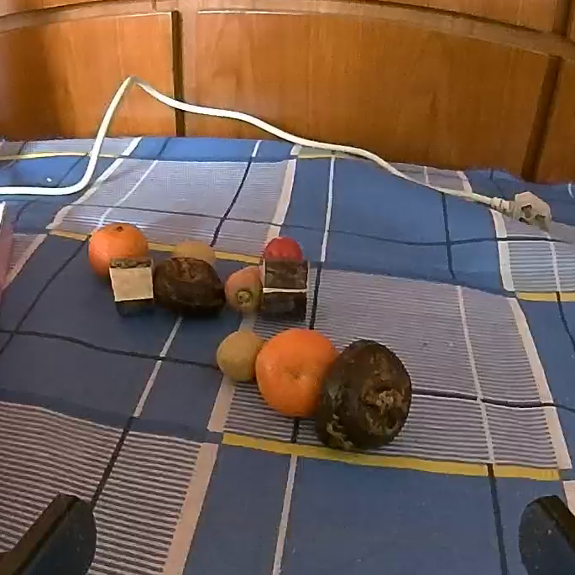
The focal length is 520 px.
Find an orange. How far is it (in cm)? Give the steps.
Location: (296, 359)
Opposite edges: (275, 411), (307, 329)
Size in the image = sqrt((307 - 275)**2 + (411 - 329)**2) = 88 px
True size ~ 4.0 cm
Depth = focal length * true size / size in the image = 520 * 4.0 / 88 = 23.6 cm
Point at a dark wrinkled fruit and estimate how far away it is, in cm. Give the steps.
Location: (366, 389)
Opposite edges: (353, 449), (380, 343)
Size in the image = sqrt((380 - 353)**2 + (449 - 343)**2) = 109 px
True size ~ 4.8 cm
Depth = focal length * true size / size in the image = 520 * 4.8 / 109 = 22.9 cm
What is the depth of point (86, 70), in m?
0.48
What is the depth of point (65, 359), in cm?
26.1
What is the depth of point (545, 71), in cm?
44.1
